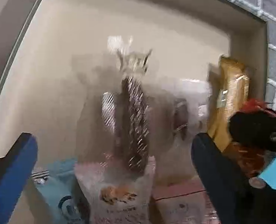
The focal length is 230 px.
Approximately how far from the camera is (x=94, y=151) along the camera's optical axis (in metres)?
0.186

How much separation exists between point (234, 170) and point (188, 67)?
139mm

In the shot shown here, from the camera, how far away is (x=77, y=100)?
0.189 meters

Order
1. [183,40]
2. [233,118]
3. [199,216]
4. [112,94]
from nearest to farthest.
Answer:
[233,118], [199,216], [112,94], [183,40]

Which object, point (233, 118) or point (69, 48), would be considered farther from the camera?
point (69, 48)

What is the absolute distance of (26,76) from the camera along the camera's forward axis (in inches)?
7.16

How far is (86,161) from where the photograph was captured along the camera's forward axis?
185 mm

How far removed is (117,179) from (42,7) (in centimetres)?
15.3

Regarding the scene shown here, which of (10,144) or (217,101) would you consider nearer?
(10,144)

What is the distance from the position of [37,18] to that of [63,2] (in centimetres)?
4.1

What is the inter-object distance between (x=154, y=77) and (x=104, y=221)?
12.8 cm

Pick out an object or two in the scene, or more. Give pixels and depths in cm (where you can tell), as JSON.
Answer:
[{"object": "clear meat-stick packet", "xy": [133, 116]}, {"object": "white box", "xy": [149, 15], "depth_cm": 20.9}]

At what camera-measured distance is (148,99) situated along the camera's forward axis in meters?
0.198

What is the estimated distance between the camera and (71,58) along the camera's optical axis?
192 mm

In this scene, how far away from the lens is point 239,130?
0.133m

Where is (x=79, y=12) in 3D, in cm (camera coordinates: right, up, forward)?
(-5.4, 9.3, 19.7)

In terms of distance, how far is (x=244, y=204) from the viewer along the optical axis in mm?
72

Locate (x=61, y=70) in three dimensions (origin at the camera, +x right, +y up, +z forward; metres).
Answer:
(-0.066, 0.035, 0.189)
